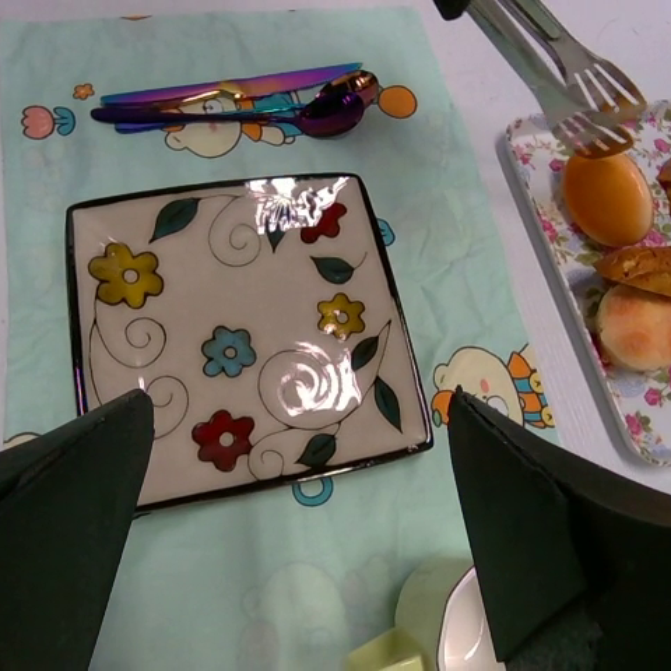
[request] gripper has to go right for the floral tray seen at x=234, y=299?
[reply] no
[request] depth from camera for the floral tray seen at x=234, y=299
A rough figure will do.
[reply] 37 centimeters
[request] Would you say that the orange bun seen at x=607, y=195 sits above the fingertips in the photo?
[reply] yes
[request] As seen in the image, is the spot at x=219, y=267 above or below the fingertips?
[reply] above
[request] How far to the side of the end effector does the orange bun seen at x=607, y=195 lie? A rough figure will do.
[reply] right 22 centimeters
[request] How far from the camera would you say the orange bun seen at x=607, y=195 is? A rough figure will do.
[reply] 41 centimeters
